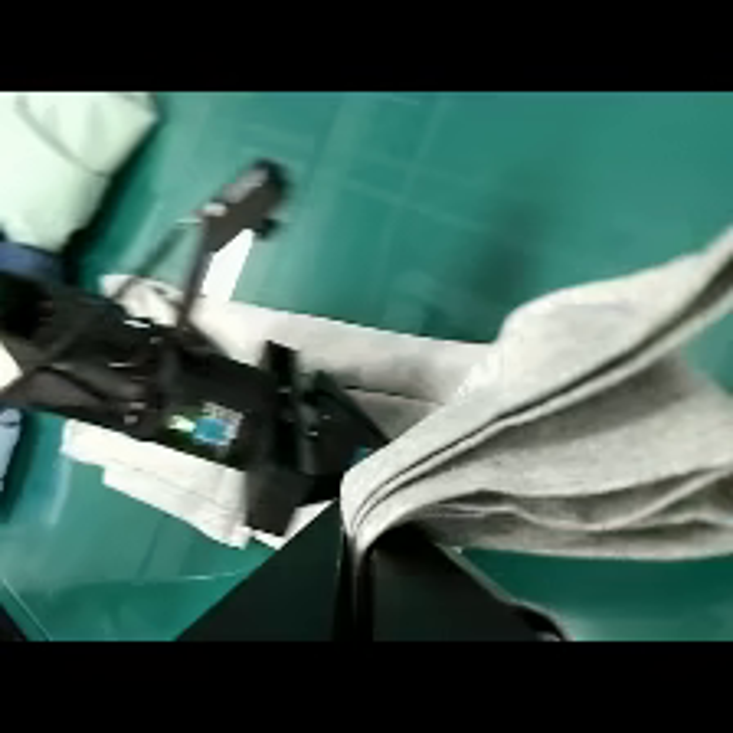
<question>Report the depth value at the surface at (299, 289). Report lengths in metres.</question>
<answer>0.542</answer>
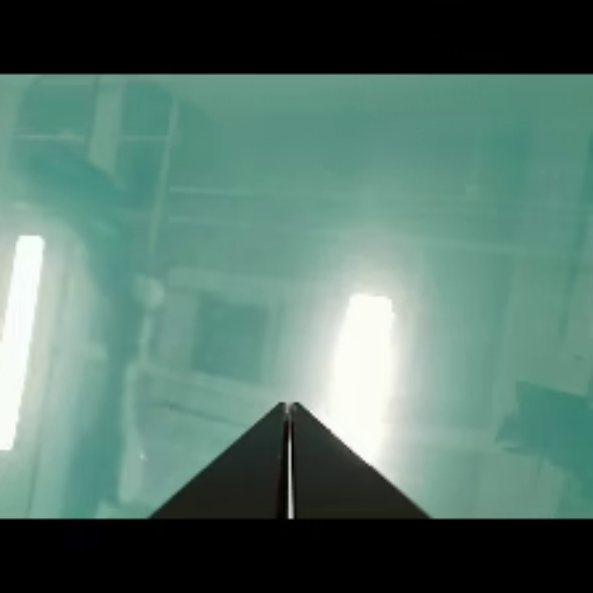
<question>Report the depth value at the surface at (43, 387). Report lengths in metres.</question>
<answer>0.503</answer>
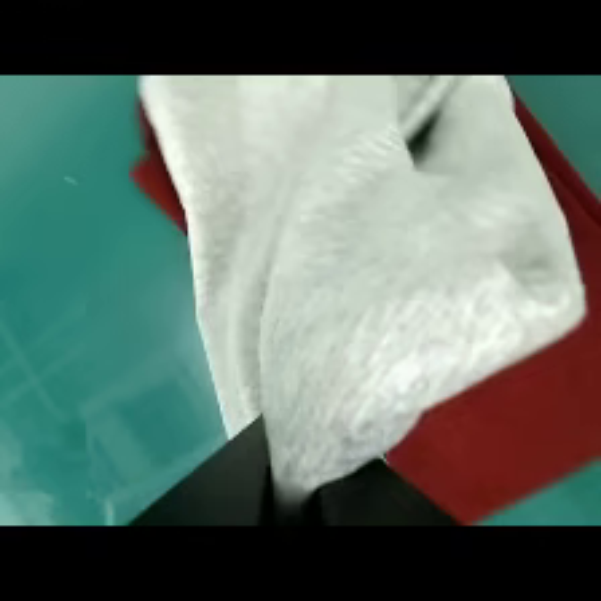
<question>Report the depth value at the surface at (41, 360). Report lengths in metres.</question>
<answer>0.513</answer>
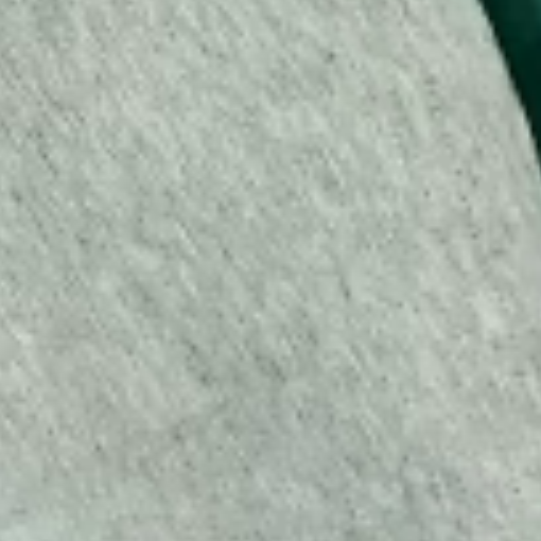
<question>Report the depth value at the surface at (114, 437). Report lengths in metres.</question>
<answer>0.262</answer>
